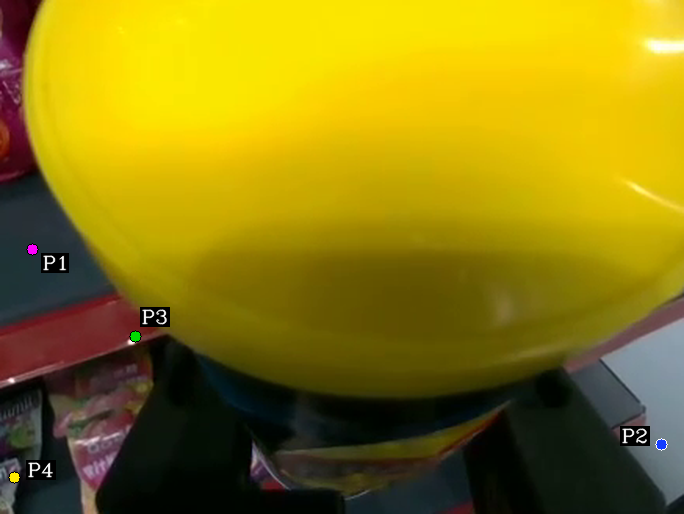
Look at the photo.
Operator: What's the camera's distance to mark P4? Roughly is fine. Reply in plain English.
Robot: The camera is 614 millimeters from mark P4.
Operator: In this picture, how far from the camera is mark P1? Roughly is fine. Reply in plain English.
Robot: 370 millimeters, roughly.
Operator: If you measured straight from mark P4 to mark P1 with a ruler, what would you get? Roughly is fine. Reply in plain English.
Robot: Around 418 millimeters, point to point.
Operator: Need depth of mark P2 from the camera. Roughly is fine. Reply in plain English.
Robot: About 1267 millimeters from the camera.
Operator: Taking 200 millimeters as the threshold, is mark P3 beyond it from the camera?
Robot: Yes.
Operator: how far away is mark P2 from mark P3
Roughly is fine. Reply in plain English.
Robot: Approximately 1358 millimeters.
